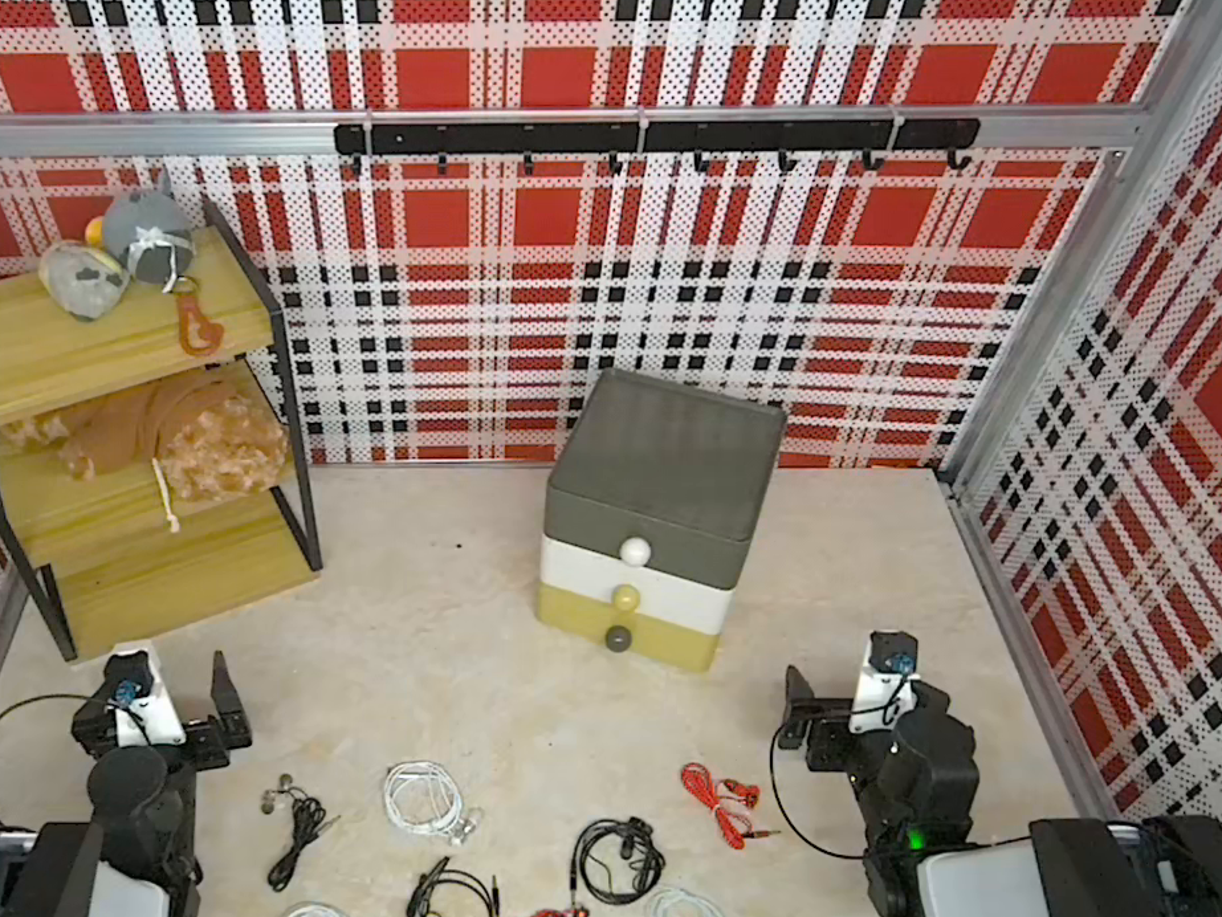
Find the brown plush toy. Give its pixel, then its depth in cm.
(204, 439), 89.8 cm
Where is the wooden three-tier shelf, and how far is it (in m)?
(153, 476), 0.955 m
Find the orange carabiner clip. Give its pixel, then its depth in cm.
(199, 339), 86.8 cm
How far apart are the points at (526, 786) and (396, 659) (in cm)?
20.6
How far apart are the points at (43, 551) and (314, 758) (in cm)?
33.3
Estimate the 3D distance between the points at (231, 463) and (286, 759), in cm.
31.0
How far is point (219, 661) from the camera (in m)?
0.873
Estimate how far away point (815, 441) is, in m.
1.264
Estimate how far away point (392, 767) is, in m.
0.963
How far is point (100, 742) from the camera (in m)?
0.805
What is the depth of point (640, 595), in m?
0.979
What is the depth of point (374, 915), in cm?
88.5
